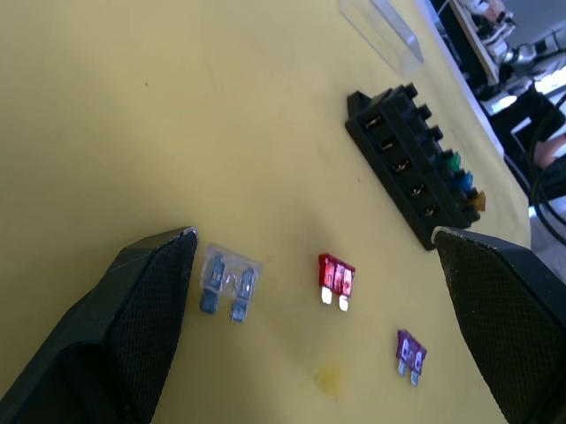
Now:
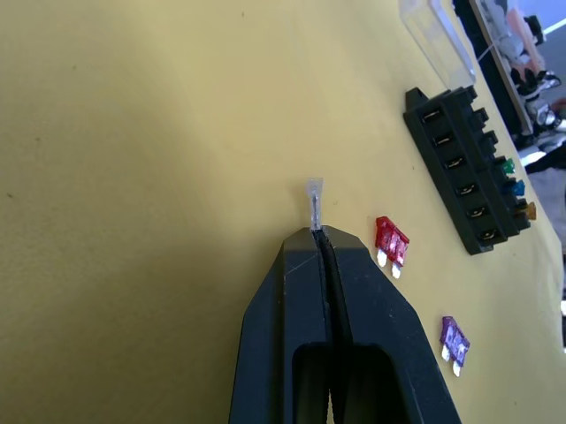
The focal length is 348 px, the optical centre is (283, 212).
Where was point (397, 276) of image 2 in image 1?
[345, 309]
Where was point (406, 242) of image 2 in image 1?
[352, 270]
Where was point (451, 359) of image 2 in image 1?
[409, 370]
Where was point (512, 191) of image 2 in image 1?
[460, 185]
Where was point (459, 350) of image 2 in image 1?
[416, 359]
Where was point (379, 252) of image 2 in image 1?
[323, 290]
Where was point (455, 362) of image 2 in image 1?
[413, 372]
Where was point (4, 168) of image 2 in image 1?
out of view
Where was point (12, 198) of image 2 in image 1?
out of view
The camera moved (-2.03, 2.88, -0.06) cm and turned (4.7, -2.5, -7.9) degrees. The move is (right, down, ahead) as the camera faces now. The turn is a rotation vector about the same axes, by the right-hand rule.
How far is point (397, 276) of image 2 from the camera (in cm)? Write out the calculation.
Same point in image 1: (345, 309)
Lens distortion: small
Without the rotation = (345, 309) rotated by (-4.7, 2.5, 7.9) degrees = (346, 350)
Disparity in y = 350 − 276 = 74 px
Pixels from centre = 350 − 212 = 138 px
Depth = (focal length × move down − pixels from centre × move ahead) / disparity = (348 × 2.88 − 138 × (-0.06)) / 74 = (1002.24 − (-8.28)) / 74 = 1010.52 / 74 = 13.7 cm
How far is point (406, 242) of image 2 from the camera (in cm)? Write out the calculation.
Same point in image 1: (352, 270)
Lens distortion: small
Without the rotation = (352, 270) rotated by (-4.7, 2.5, 7.9) degrees = (358, 311)
Disparity in y = 311 − 242 = 69 px
Pixels from centre = 311 − 212 = 99 px
Depth = (focal length × move down − pixels from centre × move ahead) / disparity = (348 × 2.88 − 99 × (-0.06)) / 69 = (1002.24 − (-5.94)) / 69 = 1008.18 / 69 = 14.6 cm
